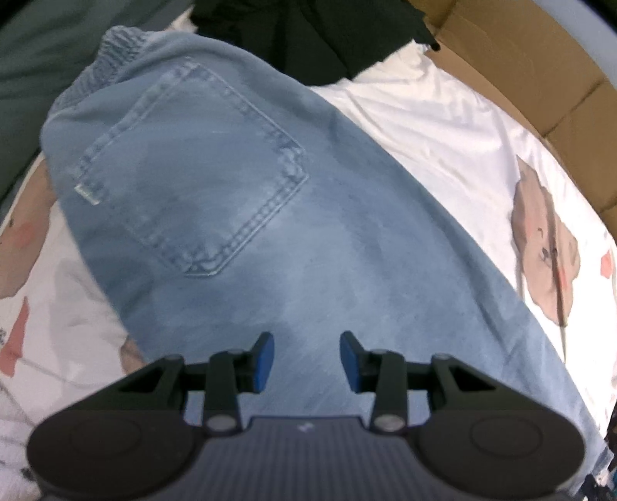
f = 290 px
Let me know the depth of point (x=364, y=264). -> 20 centimetres
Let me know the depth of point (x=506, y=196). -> 31 centimetres
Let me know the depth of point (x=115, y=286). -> 15 centimetres
